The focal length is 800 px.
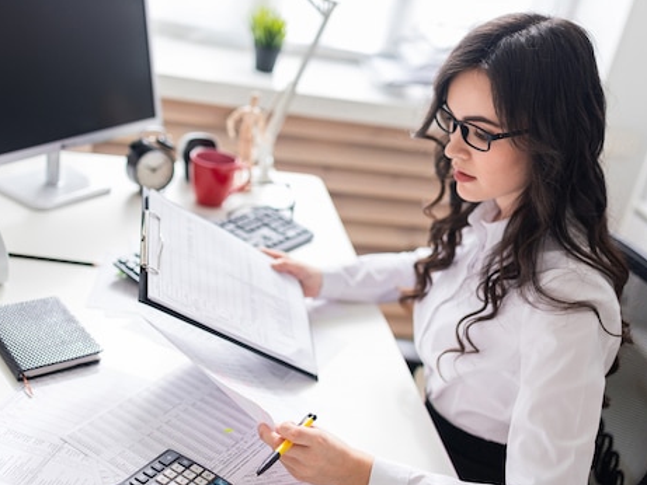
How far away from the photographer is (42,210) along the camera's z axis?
1.52 metres

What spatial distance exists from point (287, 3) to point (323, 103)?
360mm

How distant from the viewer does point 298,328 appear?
125 centimetres

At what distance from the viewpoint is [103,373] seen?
43.8 inches

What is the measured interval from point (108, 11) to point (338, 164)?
3.11 ft

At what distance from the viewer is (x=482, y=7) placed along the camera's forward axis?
2457mm

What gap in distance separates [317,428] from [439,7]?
1.77m

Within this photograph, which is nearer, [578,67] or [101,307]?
[578,67]

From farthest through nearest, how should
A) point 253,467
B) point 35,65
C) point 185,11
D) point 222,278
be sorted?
point 185,11, point 35,65, point 222,278, point 253,467

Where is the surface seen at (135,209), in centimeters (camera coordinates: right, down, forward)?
(-38, -7, 160)

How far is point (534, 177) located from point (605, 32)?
4.73 feet

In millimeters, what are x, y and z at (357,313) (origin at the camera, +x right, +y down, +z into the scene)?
(59, 125, 1407)

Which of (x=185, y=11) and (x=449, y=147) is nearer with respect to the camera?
(x=449, y=147)

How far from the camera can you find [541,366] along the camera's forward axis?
3.32 ft

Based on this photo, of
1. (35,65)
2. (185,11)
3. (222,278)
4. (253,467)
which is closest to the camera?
(253,467)

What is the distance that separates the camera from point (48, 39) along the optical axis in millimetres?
1435

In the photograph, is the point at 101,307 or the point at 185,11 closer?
the point at 101,307

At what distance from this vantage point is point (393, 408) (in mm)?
1158

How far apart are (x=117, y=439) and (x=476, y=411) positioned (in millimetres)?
527

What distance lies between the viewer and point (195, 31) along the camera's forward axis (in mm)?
2364

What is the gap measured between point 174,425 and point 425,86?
155 cm

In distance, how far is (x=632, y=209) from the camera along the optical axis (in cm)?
234

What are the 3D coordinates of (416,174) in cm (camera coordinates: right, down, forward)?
(28, -20, 240)
